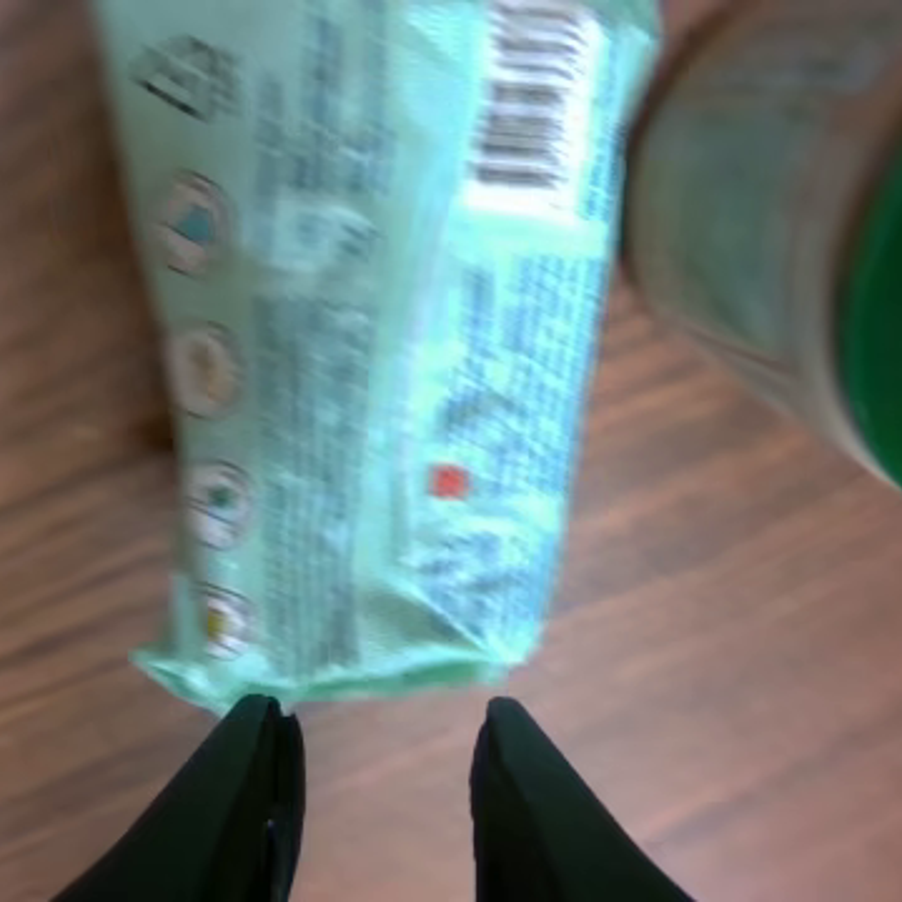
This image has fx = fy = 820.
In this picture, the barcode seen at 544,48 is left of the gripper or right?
right
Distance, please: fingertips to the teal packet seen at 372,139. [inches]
2.8 inches
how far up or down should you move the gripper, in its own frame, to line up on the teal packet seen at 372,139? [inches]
2.5 inches up
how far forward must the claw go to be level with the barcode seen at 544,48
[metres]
0.042 metres
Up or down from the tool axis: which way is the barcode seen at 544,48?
up
